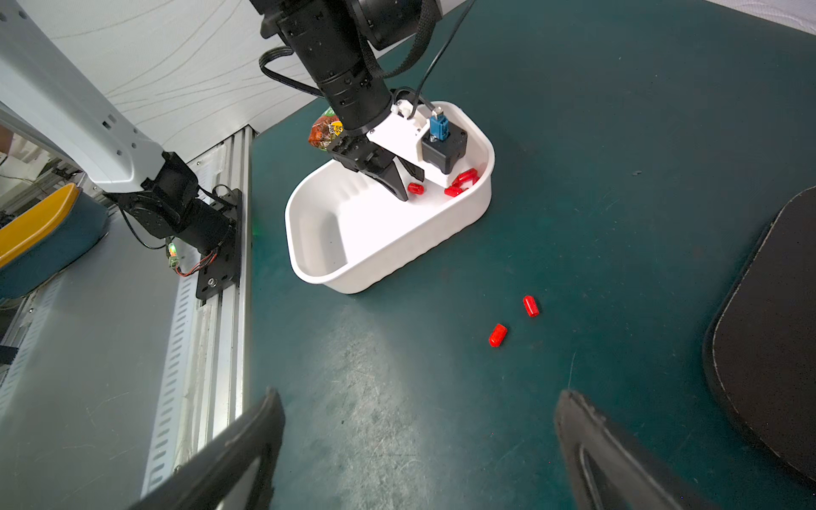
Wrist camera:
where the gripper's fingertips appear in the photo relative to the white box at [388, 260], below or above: Below.
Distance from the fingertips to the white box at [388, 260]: 0.228 m.
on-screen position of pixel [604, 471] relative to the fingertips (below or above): Below.
